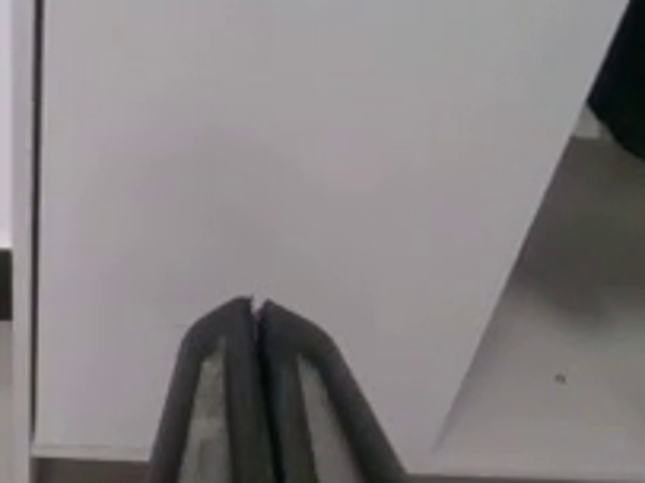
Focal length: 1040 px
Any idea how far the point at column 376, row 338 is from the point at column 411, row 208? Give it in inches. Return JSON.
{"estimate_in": 2.9}
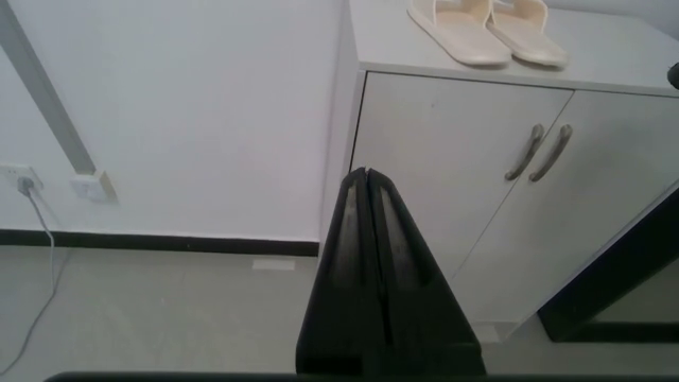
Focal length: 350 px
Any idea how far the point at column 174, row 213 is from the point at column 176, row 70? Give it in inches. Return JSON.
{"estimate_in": 14.2}
